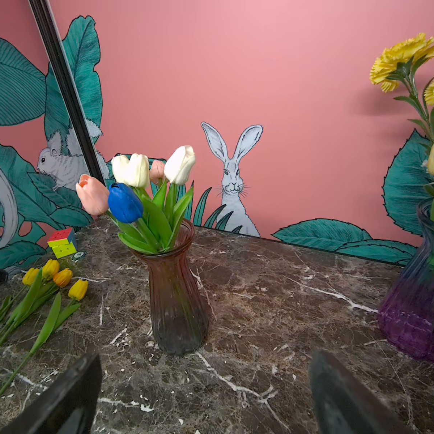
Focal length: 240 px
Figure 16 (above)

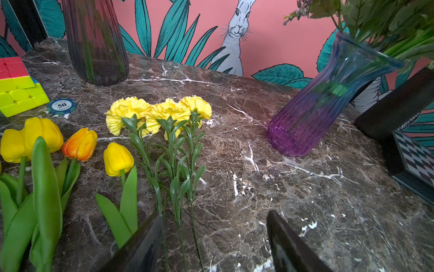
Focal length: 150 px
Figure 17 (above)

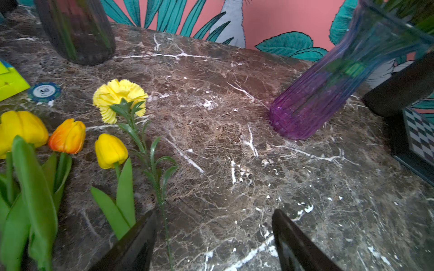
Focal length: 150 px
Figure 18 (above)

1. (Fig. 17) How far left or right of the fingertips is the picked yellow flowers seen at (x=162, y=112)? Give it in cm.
The side-to-side move that centers the gripper on the picked yellow flowers seen at (x=162, y=112) is 8.3 centimetres left.
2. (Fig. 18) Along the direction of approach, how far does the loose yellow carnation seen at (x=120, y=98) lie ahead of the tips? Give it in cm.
Measured along the approach axis, the fingertips are short of the loose yellow carnation seen at (x=120, y=98) by 16.3 centimetres.
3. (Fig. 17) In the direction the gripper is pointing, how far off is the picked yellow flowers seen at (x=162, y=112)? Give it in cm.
Along where the gripper points, the separation between its tips and the picked yellow flowers seen at (x=162, y=112) is 17.6 centimetres.
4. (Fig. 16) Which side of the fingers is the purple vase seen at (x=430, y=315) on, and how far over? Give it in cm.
The side offset from the fingertips to the purple vase seen at (x=430, y=315) works out to 32.2 centimetres right.
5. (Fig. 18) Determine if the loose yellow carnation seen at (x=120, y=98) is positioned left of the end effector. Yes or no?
Yes.
